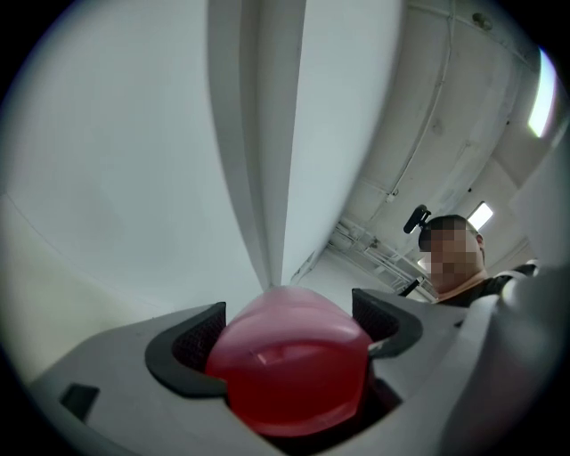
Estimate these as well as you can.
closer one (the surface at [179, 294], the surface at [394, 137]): the surface at [179, 294]
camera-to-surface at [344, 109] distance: 42.6 cm
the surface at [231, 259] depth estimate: 71.1 cm
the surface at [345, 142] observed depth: 62.7 cm
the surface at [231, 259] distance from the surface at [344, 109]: 91.1 cm
